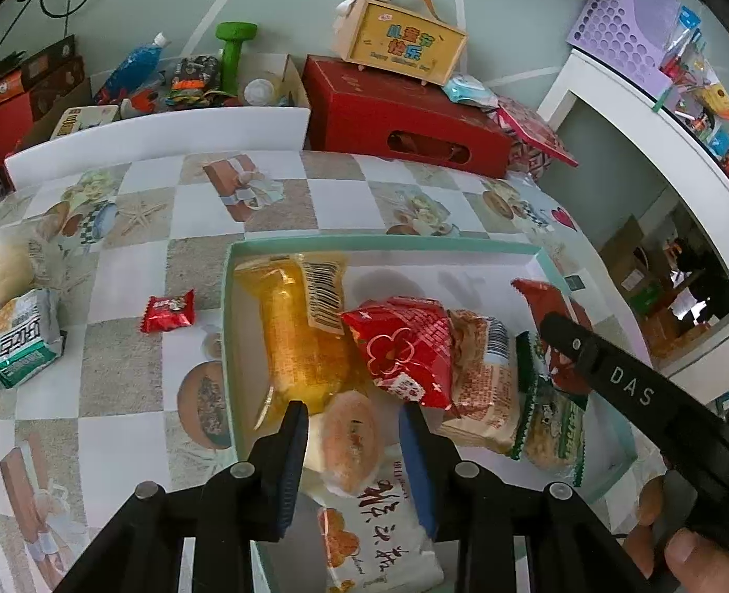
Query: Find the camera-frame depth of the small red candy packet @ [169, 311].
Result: Roughly 0.169 metres
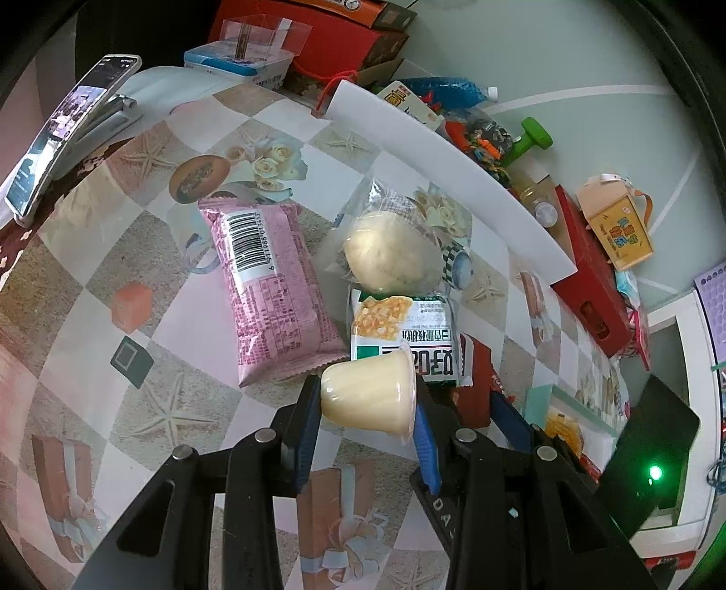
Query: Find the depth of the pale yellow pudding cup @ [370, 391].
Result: Roughly 0.109 metres
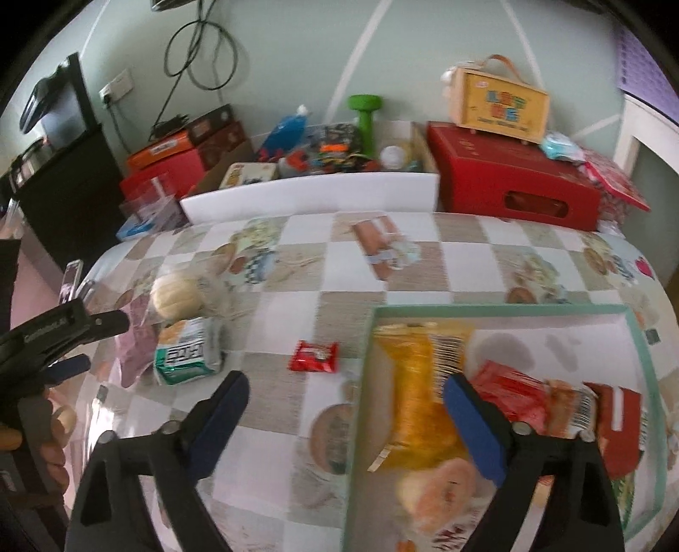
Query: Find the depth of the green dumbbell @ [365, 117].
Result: Roughly 0.458 metres
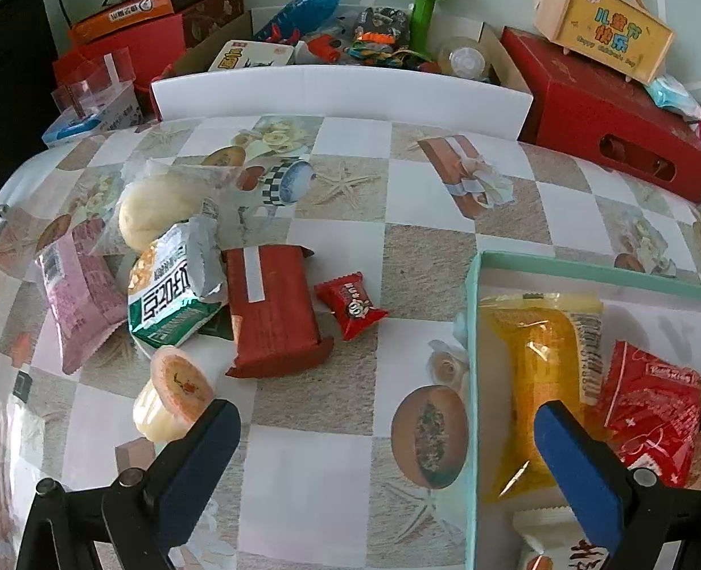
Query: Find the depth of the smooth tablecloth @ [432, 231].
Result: Roughly 0.225 metres
